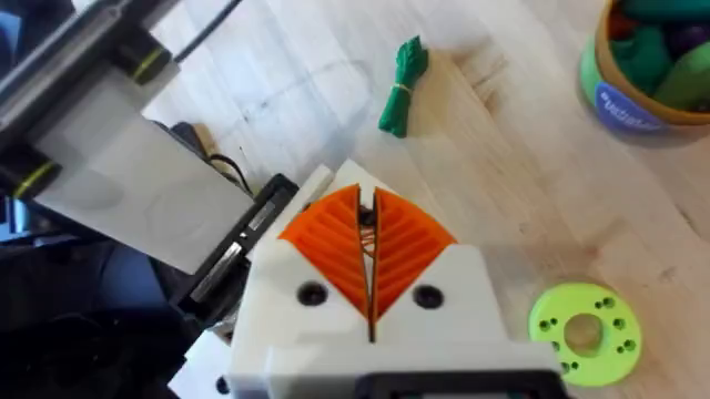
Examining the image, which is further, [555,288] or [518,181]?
[518,181]

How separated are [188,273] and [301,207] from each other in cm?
7.7

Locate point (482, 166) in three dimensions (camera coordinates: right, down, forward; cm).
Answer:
(12.2, -2.7, 40.7)

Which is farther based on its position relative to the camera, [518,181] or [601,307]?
[518,181]

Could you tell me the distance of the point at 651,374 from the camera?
0.359 metres

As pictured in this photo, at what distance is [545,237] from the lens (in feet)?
1.273

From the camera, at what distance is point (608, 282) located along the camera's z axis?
37.3 cm

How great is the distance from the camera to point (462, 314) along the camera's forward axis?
0.111 meters

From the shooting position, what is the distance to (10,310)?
138.1 centimetres

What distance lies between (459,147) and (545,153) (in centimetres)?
8.2

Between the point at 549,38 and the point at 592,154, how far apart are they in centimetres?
12.6

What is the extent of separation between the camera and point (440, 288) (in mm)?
120

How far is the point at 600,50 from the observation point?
1.034ft

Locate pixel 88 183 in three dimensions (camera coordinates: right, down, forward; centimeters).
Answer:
(-11.9, -0.5, 17.8)

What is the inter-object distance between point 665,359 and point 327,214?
0.375m

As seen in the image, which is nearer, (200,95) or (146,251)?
(146,251)

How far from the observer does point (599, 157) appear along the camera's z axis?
15.25 inches

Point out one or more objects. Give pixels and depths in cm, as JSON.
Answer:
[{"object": "holder", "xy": [111, 182], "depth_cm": 18.4}, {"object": "bucket", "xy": [637, 105], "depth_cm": 30.8}, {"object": "vegetable", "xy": [402, 82], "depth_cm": 41.6}]
